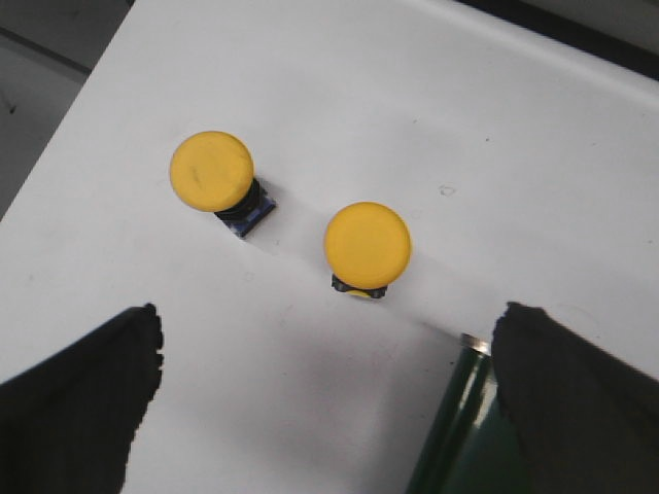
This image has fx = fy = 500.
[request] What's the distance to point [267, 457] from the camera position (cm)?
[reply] 27.1 cm or so.
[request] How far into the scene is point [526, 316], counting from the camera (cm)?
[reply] 11.1 cm, roughly.
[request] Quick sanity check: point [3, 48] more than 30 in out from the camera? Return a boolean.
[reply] True
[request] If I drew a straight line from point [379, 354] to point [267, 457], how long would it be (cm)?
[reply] I get 8.1 cm.
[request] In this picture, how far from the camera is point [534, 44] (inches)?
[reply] It's 12.5 in away.
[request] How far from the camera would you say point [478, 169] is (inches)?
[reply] Somewhere near 11.8 in.
